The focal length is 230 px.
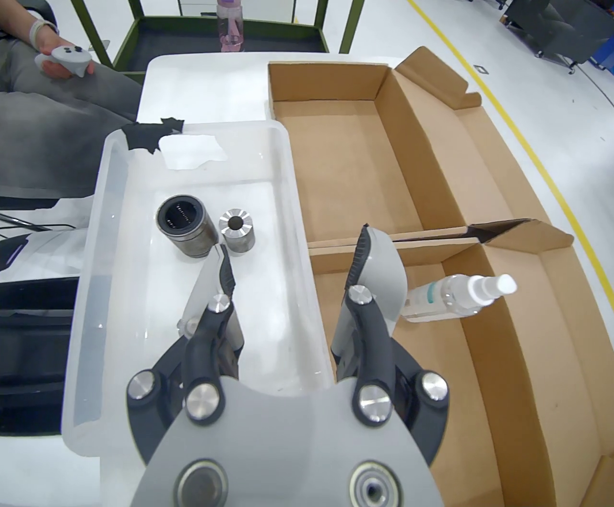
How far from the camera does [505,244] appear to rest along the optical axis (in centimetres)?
28.0

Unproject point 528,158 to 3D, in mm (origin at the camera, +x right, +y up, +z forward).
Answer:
(1525, 566, 1398)

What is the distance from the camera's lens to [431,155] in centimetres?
31.8

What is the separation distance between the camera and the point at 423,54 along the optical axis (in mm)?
372

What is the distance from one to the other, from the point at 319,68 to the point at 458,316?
41.4 centimetres

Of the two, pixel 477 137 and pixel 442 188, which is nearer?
pixel 442 188

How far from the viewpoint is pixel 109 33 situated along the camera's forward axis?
1.373 m

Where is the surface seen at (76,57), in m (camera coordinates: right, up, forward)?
(-0.433, 0.362, 0.397)

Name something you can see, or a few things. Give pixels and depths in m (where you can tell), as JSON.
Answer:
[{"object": "small white spray bottle", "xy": [456, 295], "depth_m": 0.199}, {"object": "dark cylindrical bearing", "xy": [184, 226]}, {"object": "silver slotted bushing", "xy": [237, 228], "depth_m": 0.279}]

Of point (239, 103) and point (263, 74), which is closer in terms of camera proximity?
point (239, 103)

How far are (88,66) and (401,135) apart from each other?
2.060 feet

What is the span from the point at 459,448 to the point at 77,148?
759mm

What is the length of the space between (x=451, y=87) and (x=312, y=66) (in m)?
0.290

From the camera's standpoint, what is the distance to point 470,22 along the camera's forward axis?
2207 mm

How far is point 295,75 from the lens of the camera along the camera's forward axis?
0.378 meters

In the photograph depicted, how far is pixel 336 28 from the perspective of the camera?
173.0 cm

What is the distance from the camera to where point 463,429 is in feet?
0.815

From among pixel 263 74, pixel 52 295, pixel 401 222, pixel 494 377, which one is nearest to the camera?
pixel 494 377
